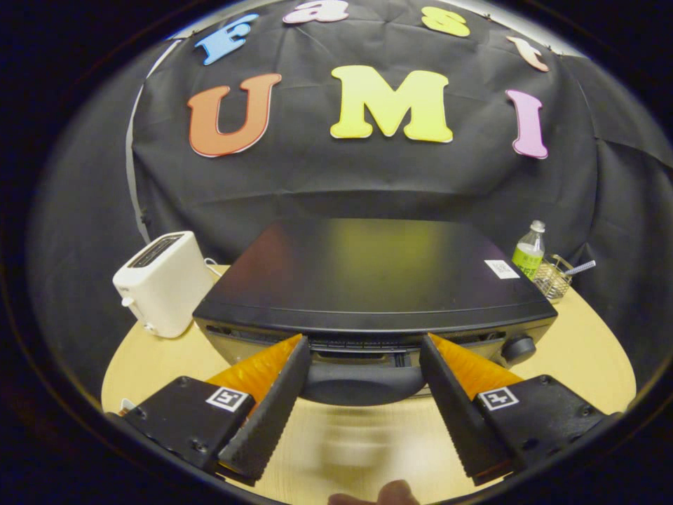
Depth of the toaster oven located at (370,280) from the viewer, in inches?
Roughly 7.5 in.

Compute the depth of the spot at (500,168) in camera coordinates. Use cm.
Estimated at 50.8 cm.

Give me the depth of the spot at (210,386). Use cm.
The camera is 6.9 cm from the spot at (210,386).

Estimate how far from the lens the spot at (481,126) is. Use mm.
The camera is 464 mm from the spot at (481,126).

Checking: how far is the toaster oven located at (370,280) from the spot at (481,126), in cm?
Around 66.6 cm.

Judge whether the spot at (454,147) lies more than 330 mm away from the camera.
yes

